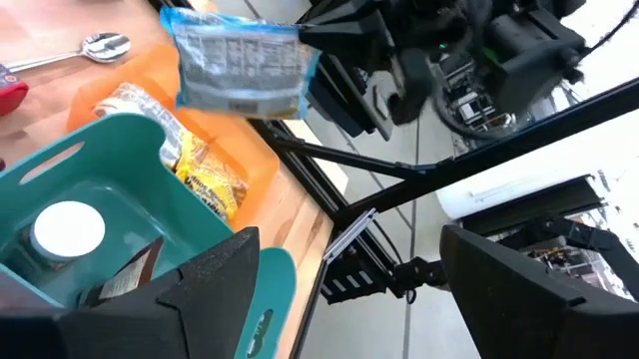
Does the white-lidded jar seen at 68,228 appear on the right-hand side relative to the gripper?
no
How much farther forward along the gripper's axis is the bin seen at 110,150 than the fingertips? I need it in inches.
9.1 in
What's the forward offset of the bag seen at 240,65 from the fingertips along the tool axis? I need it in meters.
0.229 m
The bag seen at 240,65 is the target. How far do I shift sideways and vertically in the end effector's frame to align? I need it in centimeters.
left: 8.9 cm, up: 5.6 cm
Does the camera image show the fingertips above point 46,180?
no
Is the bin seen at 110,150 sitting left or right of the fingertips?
left
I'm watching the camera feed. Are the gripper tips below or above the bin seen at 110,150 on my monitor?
below
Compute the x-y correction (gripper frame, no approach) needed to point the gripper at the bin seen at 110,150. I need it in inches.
left: 9.2 in, down: 1.1 in
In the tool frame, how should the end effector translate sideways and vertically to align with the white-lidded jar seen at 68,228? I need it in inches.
left: 8.0 in, down: 2.4 in
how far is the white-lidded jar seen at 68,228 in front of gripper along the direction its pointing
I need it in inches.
4.6 in
